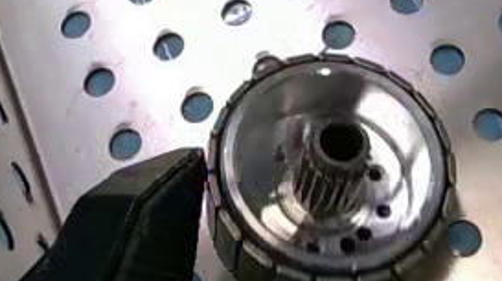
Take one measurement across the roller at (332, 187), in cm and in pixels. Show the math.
Real size: about 3.5 cm
Edges: (208, 195), (451, 181)
Apparent size = sqrt((451 - 208)^2 + (195 - 181)^2) = 243 px
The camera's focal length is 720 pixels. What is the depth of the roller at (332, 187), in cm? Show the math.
Distance = focal length * real size / apparent size = 720 * 3.5 / 243 = 10.4 cm
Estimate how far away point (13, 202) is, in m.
0.11
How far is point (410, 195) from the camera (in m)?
0.10
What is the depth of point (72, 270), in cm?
6.9
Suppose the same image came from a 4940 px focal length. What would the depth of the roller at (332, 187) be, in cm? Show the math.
Distance = focal length * real size / apparent size = 4940 * 3.5 / 243 = 71.2 cm
